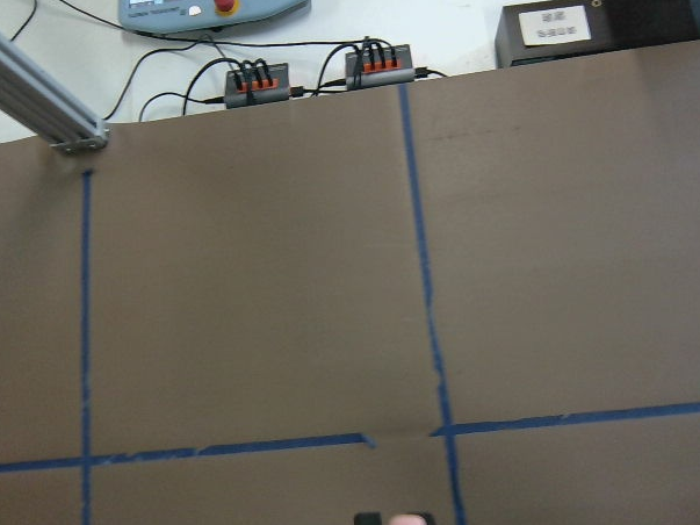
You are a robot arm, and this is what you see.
### What's the camera depth reading for the spot at pixel (514, 315) (meters)? Round it. Just the number.
0.57

### Report the depth value at the spot at pixel (673, 461). Answer in meters. Round it. Just the number.
0.52

### Which has the lower depth value, the spot at pixel (112, 108) or the spot at pixel (144, 452)?
spot at pixel (144, 452)

### For this image, determine the depth of the spot at pixel (142, 375). Answer in meters. Round it. Just the number.
0.60

### Tell me the distance from the viewpoint to the spot at pixel (87, 145). Answer in meters. Round it. Just the number.
0.66

### How far from the camera would you say the spot at pixel (402, 263) is (meters)? Round it. Just the number.
0.60

